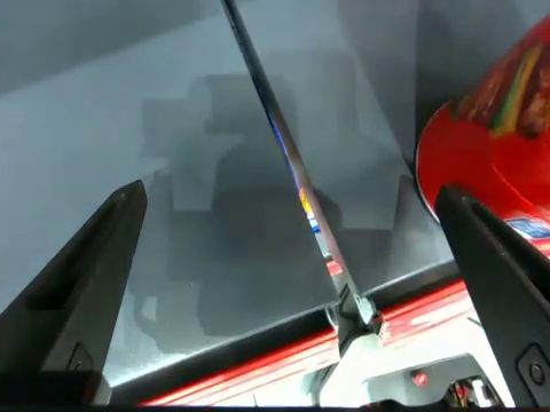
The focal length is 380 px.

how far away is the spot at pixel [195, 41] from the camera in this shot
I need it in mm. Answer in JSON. {"result_mm": 169}
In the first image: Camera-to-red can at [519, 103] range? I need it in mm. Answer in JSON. {"result_mm": 99}
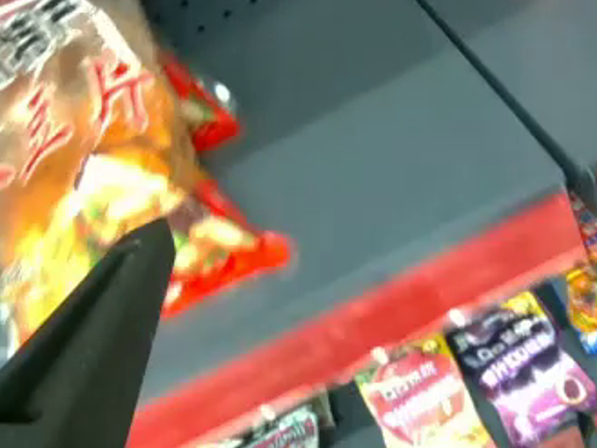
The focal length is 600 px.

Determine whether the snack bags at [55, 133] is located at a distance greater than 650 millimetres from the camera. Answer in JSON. {"result": false}
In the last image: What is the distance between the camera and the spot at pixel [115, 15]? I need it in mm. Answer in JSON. {"result_mm": 350}
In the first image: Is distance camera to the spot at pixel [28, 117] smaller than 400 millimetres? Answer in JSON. {"result": true}
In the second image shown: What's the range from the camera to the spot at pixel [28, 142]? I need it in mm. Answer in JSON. {"result_mm": 354}
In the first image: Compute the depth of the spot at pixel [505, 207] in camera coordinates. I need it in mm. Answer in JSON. {"result_mm": 113}
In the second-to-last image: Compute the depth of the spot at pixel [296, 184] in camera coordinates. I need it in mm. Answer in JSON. {"result_mm": 161}
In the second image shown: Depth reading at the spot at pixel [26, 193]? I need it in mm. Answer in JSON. {"result_mm": 351}
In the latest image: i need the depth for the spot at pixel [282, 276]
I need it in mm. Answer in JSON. {"result_mm": 335}
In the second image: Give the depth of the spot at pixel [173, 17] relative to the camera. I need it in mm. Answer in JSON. {"result_mm": 507}
